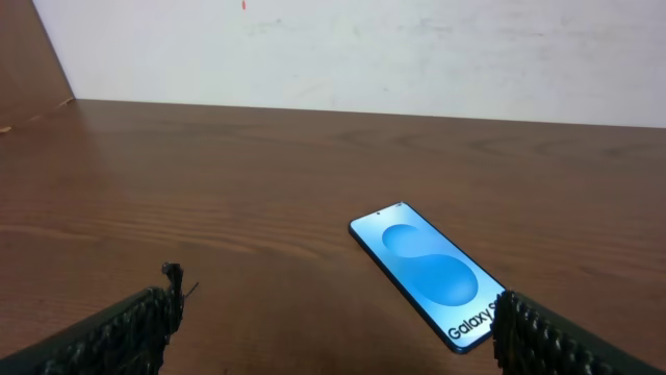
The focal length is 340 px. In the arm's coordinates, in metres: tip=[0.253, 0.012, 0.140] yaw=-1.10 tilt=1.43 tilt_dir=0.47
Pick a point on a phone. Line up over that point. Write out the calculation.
Phone: pixel (444, 284)
Going straight down, the gripper lands: below the picture
Gap right in the picture ≈ 0.095 m
Gap up in the picture ≈ 0.127 m
Picture right, in the arm's axes = (cos(yaw), sin(yaw)) = (cos(-1.10), sin(-1.10)) = (0.454, -0.891)
Picture up, in the arm's axes = (-sin(yaw), cos(yaw)) = (0.891, 0.454)
Move = gap right * picture right + gap up * picture up = 0.095 * (0.454, -0.891) + 0.127 * (0.891, 0.454) = (0.156, -0.027) m
New position = tip + move = (0.253, 0.012) + (0.156, -0.027) = (0.409, -0.015) m
Length of the move = sqrt(0.156^2 + (-0.027)^2) = 0.158 m
Lined up before moving (within 0.02 m)? 0.158 >= 0.02, so no
